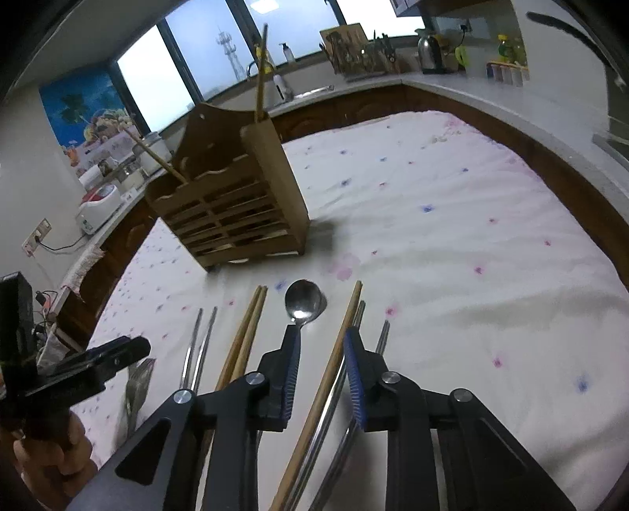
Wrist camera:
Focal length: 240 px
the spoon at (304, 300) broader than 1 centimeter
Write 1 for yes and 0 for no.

1

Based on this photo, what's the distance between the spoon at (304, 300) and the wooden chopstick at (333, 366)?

My estimate is 5.9 centimeters.

